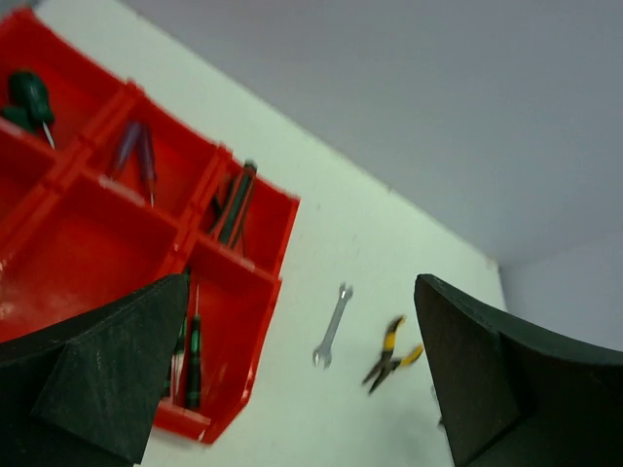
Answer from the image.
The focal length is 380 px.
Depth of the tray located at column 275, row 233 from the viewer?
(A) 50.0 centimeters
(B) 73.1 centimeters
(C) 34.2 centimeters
A
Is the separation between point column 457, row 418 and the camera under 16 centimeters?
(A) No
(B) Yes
B
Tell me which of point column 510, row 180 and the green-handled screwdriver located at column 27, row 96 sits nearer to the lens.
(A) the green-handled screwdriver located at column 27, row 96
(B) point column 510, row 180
A
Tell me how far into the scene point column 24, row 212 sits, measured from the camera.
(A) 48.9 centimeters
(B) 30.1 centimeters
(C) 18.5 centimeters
B
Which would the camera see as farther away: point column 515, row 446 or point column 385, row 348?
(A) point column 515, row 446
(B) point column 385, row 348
B
